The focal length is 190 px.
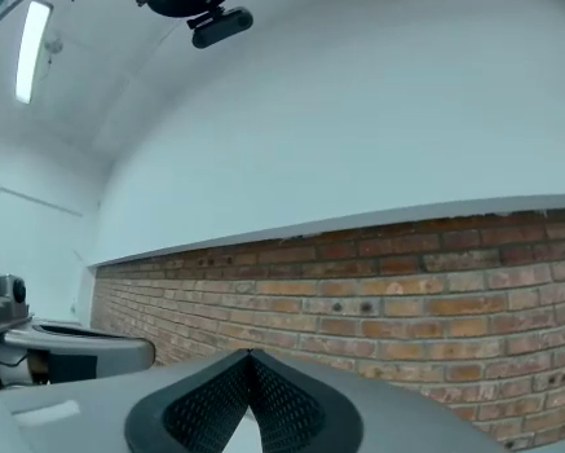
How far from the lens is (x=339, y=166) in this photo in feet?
1.856

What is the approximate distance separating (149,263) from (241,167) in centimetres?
96.6

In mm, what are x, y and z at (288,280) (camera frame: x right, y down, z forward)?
(25, 187, 661)

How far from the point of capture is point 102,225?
162.0 centimetres

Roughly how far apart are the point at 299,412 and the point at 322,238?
620 millimetres

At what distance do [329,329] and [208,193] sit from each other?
0.703m

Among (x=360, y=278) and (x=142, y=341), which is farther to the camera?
(x=360, y=278)

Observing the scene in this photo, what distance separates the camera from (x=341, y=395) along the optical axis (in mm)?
57

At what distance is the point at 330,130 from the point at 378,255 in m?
0.426

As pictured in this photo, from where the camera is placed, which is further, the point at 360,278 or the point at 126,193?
the point at 126,193

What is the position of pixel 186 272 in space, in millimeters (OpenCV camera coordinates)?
(-500, 233, 911)

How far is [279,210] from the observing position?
605mm

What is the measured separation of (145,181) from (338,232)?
1391mm

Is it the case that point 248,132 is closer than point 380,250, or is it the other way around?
point 380,250

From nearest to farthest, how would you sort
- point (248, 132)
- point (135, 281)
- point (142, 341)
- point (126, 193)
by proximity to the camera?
point (142, 341), point (248, 132), point (135, 281), point (126, 193)

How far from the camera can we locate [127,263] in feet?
4.310

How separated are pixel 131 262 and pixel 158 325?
72.2cm

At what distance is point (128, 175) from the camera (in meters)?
1.577

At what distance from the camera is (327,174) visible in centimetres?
57.4

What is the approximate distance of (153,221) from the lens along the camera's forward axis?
38.49 inches

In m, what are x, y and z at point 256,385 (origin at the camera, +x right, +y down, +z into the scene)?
(-0.011, 0.084, 0.081)

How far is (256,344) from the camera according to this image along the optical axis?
2.028 ft

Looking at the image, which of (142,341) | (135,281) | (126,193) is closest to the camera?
(142,341)
